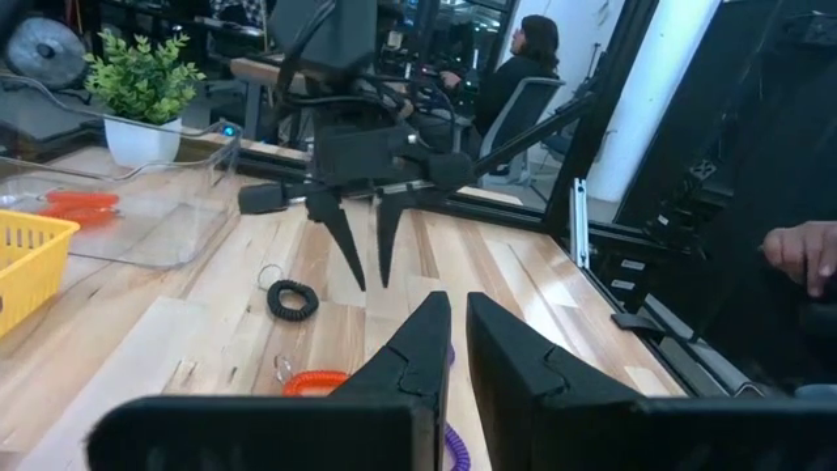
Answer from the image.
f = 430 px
As the camera sees it, are both 'the gripper isn't left of the black spring keychain' and 'the black spring keychain isn't right of the gripper' true? yes
When the gripper slides sideways to push the black spring keychain, which side of the gripper leads, right or left, from the camera's view? left
